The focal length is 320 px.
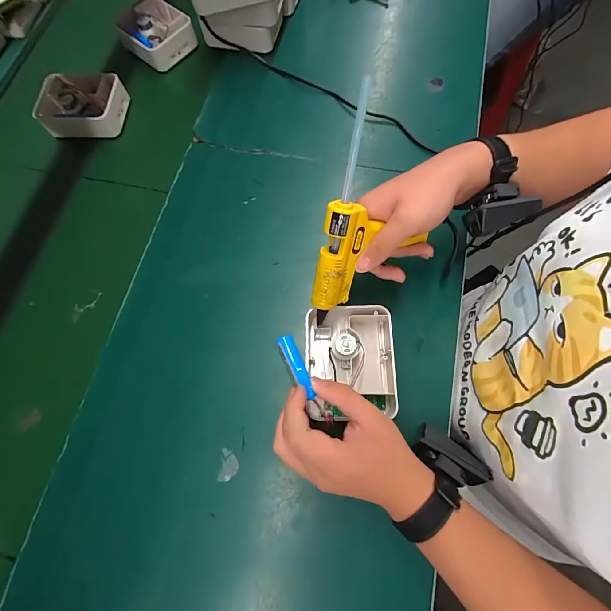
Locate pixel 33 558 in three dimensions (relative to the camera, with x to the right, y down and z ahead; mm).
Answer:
(-299, 278, 354)

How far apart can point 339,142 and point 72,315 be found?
1.516 ft

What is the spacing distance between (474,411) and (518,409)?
0.059 meters

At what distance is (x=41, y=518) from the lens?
1.198ft

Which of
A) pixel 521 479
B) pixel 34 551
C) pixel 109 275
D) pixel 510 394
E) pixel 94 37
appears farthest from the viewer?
pixel 94 37

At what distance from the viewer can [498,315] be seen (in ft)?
1.154

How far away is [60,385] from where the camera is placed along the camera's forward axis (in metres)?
0.426

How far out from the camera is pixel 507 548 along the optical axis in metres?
0.303

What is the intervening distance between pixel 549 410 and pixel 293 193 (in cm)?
39.8

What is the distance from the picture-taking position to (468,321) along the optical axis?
16.11 inches

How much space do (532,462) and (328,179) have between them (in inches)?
16.31

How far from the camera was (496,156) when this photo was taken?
0.311 meters

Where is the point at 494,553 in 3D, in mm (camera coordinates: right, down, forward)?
(176, 231, 301)

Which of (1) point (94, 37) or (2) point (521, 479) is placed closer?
(2) point (521, 479)

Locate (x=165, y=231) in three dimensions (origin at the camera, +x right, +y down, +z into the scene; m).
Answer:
(-0.204, -0.108, 0.472)

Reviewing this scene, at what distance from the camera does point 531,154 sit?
0.329m

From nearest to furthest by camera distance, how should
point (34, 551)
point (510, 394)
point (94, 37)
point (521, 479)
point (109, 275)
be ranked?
point (521, 479), point (510, 394), point (34, 551), point (109, 275), point (94, 37)

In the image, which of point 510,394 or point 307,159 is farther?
point 307,159

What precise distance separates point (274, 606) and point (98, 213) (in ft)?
1.853

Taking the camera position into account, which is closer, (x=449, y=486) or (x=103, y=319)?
(x=449, y=486)

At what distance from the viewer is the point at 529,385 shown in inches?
11.52

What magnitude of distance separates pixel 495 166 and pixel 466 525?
13.82 inches

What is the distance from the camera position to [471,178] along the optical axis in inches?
12.53
